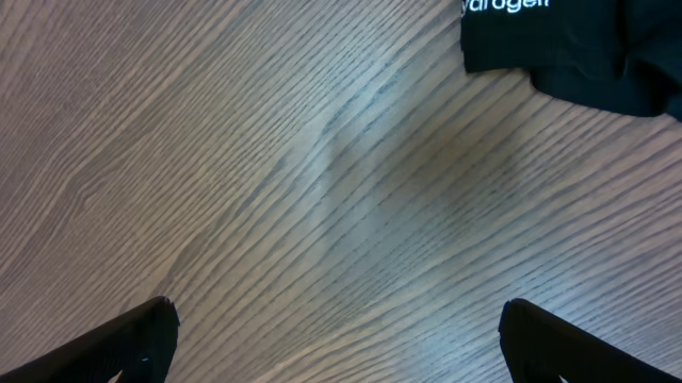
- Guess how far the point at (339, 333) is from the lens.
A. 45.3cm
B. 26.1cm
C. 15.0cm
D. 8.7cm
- B
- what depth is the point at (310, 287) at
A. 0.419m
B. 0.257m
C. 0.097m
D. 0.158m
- B
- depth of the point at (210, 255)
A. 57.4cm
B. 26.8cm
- B
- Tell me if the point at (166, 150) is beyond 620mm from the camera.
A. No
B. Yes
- A
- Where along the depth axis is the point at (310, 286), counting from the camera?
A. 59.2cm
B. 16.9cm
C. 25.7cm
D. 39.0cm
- C
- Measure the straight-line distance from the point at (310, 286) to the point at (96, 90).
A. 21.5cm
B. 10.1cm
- A
